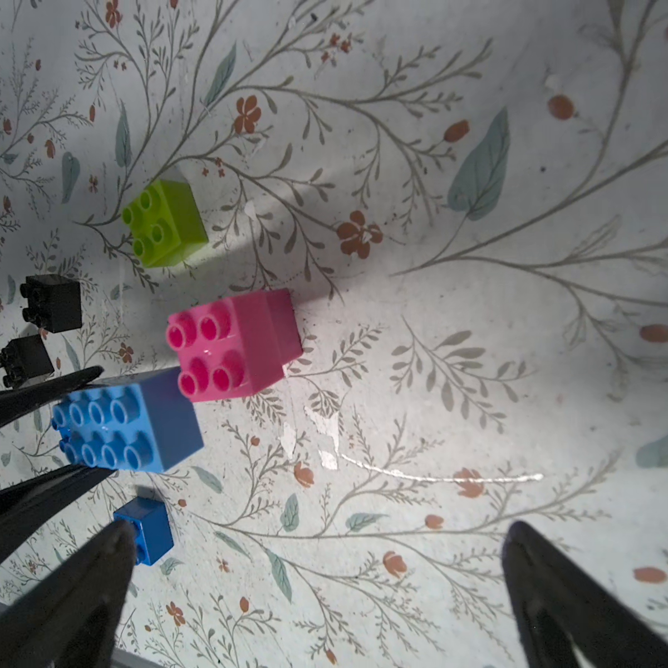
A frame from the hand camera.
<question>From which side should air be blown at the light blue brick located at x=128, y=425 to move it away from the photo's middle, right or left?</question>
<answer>Right.</answer>
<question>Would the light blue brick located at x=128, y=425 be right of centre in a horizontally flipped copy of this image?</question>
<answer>Yes.</answer>
